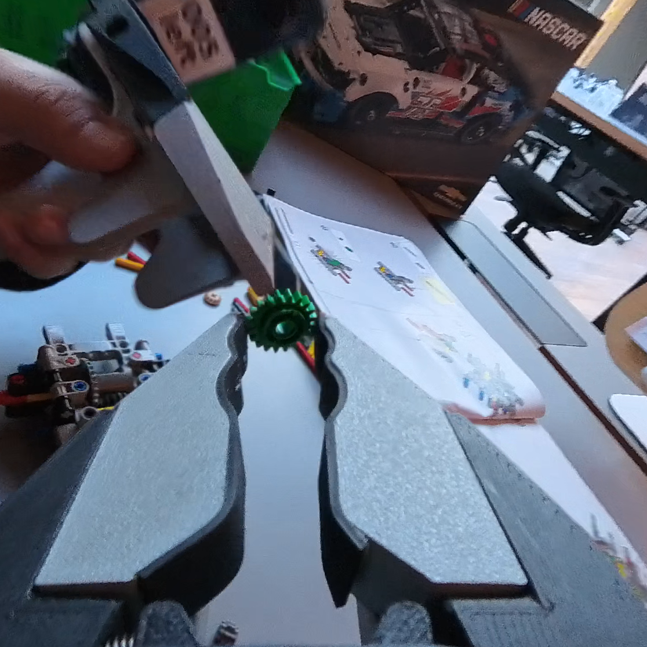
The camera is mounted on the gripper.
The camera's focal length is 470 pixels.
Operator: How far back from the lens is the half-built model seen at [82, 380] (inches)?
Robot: Roughly 8.4 inches
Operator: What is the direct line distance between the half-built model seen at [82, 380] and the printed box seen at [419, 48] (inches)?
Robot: Roughly 24.3 inches
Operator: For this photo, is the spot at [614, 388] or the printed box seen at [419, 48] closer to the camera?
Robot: The spot at [614, 388]
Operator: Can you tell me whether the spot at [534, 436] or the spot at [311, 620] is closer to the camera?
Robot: The spot at [311, 620]
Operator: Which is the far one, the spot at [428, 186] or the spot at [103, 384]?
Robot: The spot at [428, 186]
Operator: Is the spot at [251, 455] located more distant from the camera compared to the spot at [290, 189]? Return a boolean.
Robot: False
